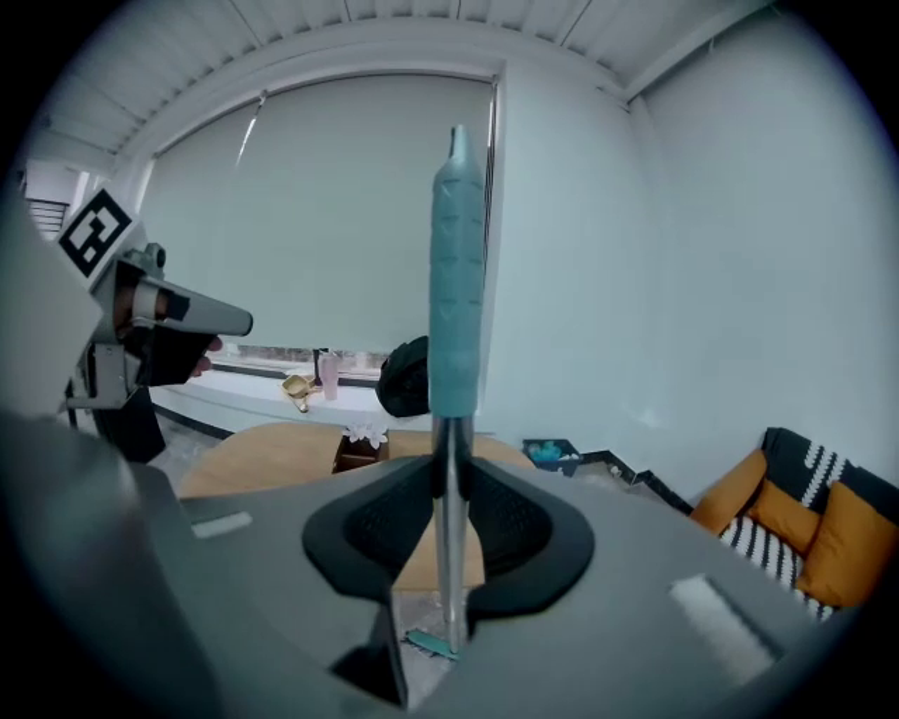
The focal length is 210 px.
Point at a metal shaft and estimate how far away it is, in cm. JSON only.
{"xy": [454, 436], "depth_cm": 9.3}
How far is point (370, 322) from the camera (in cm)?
108.2
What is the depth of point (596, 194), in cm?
83.0
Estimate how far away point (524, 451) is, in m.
0.939
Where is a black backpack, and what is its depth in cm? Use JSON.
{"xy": [401, 391], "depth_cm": 91.3}
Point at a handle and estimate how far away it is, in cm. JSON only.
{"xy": [457, 211], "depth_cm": 7.4}
